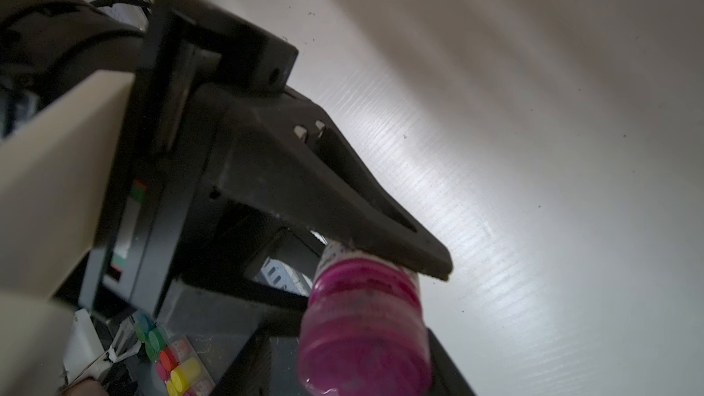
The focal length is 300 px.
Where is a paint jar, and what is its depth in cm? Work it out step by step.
Position in the image: (365, 362)
Opposite edges: (302, 319), (427, 338)
Span in the image = sqrt((427 - 302)**2 + (338 - 319)**2) = 126 px
Actual span ~ 3.2 cm
Depth = focal length * actual span / span in the image = 300 * 3.2 / 126 = 7.6 cm
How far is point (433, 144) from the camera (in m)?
0.21
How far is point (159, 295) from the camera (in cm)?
9.1
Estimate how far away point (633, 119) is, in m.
0.15
